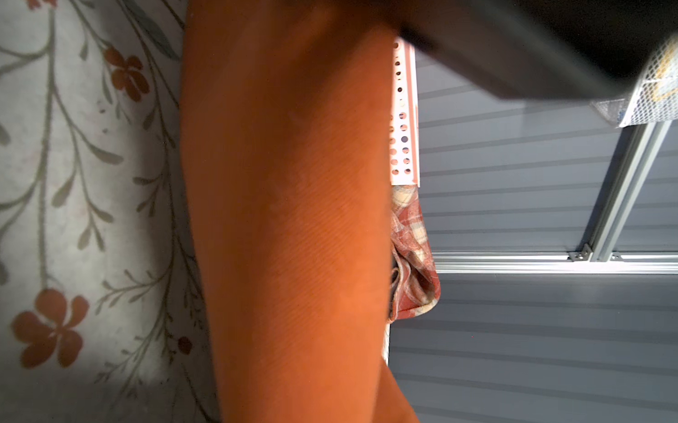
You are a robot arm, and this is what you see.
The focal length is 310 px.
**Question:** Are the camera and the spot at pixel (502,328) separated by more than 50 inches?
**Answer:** No

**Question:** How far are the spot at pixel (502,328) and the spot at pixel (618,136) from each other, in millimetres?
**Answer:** 426 millimetres

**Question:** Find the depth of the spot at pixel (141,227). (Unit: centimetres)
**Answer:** 9.7 centimetres

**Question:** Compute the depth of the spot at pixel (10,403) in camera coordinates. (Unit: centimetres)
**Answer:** 6.2 centimetres

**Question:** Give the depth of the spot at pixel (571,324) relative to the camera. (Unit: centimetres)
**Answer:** 71.9 centimetres

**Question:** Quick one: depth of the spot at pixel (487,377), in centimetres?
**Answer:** 66.0 centimetres

